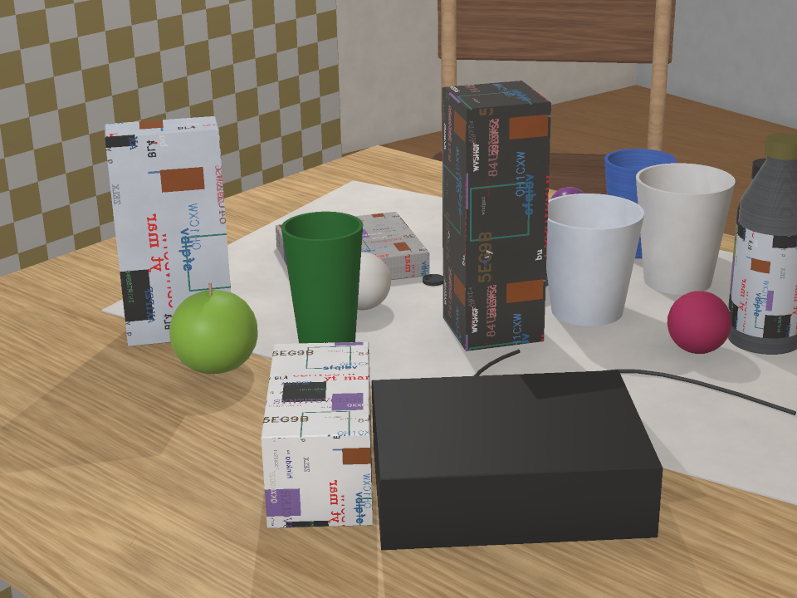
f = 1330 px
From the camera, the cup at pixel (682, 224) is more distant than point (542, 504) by 333 mm.
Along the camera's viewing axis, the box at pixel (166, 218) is 1101 mm out.
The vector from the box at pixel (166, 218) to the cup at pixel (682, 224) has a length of 453 mm.
